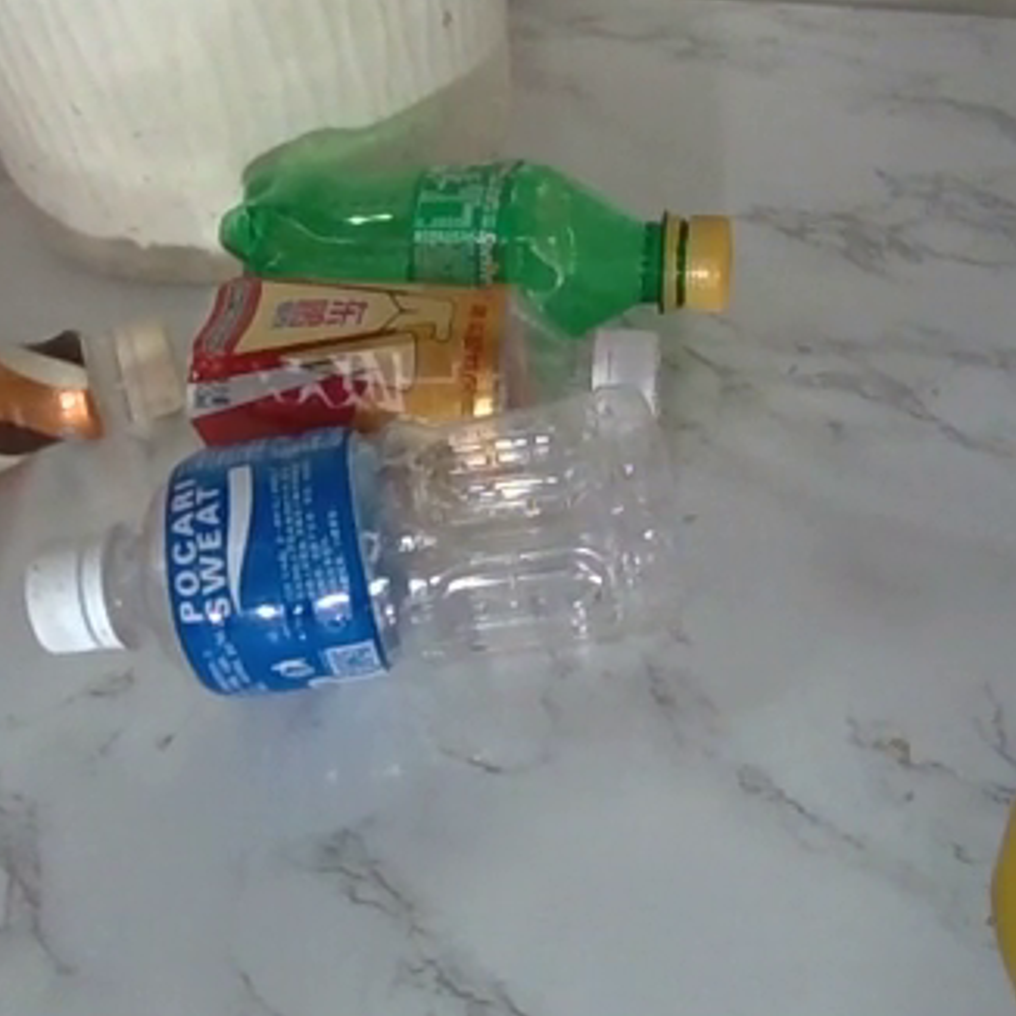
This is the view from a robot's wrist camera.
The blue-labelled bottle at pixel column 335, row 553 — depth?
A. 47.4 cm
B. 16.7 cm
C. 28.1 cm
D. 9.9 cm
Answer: C
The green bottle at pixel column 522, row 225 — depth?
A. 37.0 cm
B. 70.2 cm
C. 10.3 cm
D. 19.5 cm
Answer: A
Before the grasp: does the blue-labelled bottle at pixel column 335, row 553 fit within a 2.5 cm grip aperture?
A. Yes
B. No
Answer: B
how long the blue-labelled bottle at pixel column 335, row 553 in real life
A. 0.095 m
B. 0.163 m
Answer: B
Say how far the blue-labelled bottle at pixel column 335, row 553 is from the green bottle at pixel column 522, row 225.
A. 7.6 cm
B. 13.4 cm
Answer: B
